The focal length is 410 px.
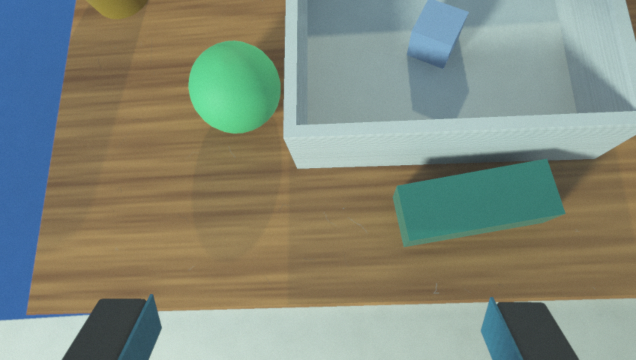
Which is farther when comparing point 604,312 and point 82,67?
point 604,312

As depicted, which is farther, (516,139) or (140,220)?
(140,220)

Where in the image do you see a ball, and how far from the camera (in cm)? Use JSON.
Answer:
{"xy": [234, 87], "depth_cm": 25.3}

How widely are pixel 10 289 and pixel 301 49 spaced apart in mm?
518

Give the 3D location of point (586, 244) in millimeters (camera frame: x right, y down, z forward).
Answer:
(171, 41, 264)

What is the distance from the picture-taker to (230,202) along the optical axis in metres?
0.293

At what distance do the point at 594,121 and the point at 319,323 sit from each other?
0.787 meters

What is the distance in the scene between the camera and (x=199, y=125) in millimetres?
312

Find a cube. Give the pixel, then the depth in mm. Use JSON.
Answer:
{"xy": [436, 33], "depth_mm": 279}

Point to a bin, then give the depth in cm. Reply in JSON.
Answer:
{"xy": [476, 79], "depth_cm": 29.9}

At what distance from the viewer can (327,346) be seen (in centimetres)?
90.1

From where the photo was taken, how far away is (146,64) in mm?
331

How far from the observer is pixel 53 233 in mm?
299

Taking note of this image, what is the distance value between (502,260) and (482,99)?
0.369 feet

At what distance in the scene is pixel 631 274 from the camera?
0.257 metres

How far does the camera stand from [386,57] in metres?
0.310

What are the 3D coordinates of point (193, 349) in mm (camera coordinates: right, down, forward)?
(-278, 377, 924)

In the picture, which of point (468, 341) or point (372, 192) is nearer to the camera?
point (372, 192)

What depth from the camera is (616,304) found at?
873mm

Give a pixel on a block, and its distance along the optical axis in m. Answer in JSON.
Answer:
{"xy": [477, 202], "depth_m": 0.247}

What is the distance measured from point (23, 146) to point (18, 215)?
0.311 feet
